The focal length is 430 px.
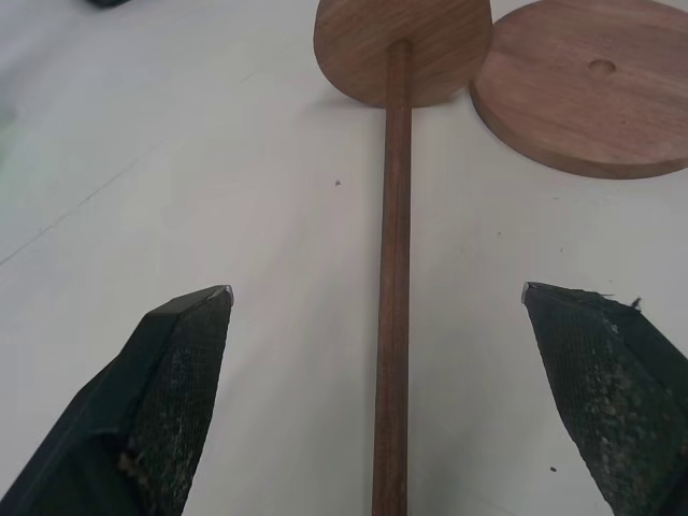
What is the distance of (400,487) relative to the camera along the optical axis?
0.140m

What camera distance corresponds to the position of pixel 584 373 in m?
0.078

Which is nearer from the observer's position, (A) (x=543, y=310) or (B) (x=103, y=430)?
(B) (x=103, y=430)

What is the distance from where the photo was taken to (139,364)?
0.065 meters

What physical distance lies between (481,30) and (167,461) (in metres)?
0.219

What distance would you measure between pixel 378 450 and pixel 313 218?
0.122 meters

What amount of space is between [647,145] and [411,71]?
0.125 m

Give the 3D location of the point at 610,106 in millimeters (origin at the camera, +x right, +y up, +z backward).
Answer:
(144, 83, -226)

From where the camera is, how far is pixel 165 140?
0.910ft

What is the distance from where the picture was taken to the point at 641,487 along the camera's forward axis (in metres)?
0.064

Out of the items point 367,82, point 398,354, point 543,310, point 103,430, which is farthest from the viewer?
point 367,82

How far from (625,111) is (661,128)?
0.064ft

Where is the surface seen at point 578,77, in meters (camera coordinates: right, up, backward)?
(0.134, 0.104, -0.239)

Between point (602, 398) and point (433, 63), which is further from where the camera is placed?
point (433, 63)

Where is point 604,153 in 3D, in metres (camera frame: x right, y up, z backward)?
(0.132, 0.054, -0.212)

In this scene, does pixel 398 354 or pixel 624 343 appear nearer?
pixel 624 343

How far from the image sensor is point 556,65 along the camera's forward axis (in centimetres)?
24.6

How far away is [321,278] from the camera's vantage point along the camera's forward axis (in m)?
0.205

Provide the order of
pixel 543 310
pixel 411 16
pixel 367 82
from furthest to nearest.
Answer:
pixel 367 82 → pixel 411 16 → pixel 543 310

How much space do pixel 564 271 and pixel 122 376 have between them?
0.619 feet

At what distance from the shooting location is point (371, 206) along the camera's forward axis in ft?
0.736

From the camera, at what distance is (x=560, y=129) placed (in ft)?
0.732

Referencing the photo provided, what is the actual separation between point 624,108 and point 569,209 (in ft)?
0.225
